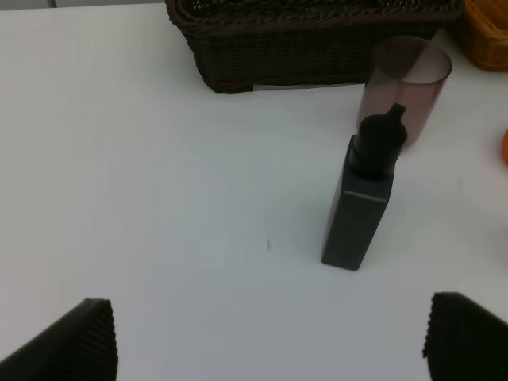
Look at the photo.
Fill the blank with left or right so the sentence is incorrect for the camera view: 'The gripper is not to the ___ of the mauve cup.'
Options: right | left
left
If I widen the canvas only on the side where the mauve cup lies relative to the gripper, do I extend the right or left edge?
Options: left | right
right
